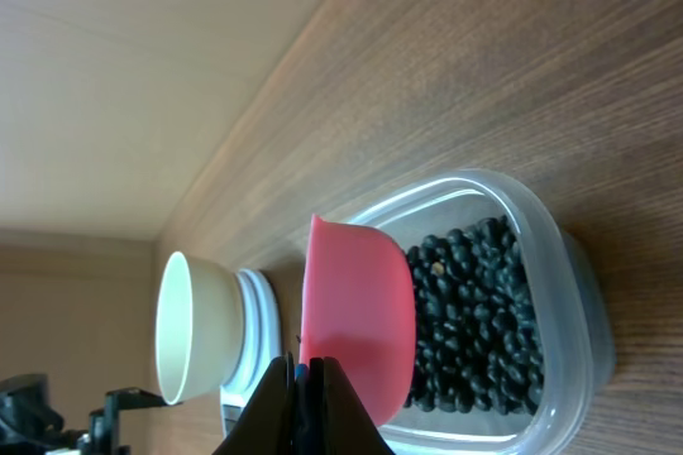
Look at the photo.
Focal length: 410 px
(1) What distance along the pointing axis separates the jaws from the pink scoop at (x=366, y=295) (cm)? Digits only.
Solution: 3
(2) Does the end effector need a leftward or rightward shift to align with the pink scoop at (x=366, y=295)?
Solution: right
